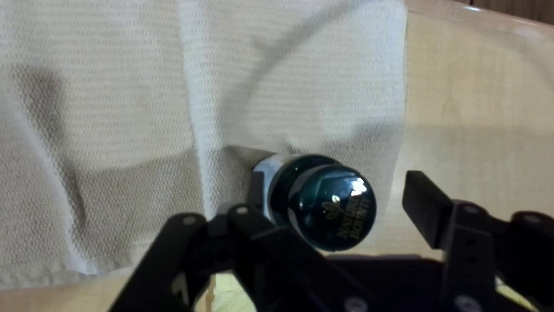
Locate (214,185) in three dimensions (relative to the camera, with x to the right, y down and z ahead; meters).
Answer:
(-0.045, 0.020, 0.226)

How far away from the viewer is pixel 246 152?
0.767 feet

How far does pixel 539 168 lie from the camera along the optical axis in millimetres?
315

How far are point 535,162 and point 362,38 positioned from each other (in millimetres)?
220

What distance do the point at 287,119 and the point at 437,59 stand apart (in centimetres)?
15.3

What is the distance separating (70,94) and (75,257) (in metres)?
0.105

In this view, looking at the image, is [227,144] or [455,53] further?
[455,53]

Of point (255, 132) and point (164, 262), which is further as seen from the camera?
point (255, 132)

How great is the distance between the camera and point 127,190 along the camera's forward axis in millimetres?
216

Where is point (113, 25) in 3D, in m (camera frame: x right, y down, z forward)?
(-0.110, -0.088, 0.211)

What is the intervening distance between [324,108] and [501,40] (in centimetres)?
19.6

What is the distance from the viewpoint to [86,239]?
20.5 cm

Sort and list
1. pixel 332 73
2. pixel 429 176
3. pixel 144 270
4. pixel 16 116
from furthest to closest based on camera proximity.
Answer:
pixel 429 176
pixel 332 73
pixel 16 116
pixel 144 270

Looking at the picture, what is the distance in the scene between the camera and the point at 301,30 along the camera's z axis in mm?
243

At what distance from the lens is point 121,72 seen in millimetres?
214

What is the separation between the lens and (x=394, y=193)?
0.277 metres

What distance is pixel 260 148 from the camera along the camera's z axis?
237 millimetres

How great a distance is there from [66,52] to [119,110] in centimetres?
4.8

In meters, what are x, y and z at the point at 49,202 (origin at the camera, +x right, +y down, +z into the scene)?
(-0.148, 0.029, 0.205)

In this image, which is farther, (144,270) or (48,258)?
(48,258)

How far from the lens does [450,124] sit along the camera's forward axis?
0.289 m

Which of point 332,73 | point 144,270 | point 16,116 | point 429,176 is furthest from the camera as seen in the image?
point 429,176

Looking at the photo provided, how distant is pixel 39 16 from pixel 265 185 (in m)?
0.179
